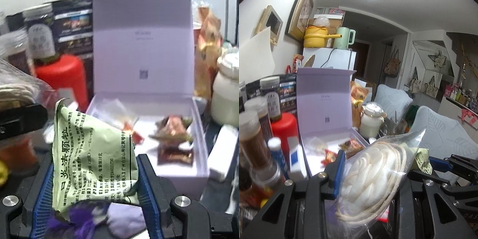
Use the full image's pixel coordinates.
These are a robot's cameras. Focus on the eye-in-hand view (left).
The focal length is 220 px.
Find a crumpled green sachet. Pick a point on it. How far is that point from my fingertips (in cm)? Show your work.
Where the fingertips would meet: at (98, 161), depth ≈ 12.9 cm
Crumpled green sachet: at (94, 153), depth ≈ 10.8 cm
Ahead = object depth - fingertip depth = 10.8 - 12.9 = -2.1 cm
Right of the fingertips ≈ -0.2 cm
Down from the fingertips ≈ -1.0 cm
Total distance = sqrt(ahead^2 + right^2 + down^2) = sqrt((-2.1)^2 + (-0.2)^2 + (-1.0)^2) = 2.3 cm
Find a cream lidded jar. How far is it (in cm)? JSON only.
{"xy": [232, 93], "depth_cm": 36.8}
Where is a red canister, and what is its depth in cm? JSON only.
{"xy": [61, 78], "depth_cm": 40.8}
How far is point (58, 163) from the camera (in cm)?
10.7
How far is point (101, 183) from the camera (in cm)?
10.2
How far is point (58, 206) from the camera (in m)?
0.101
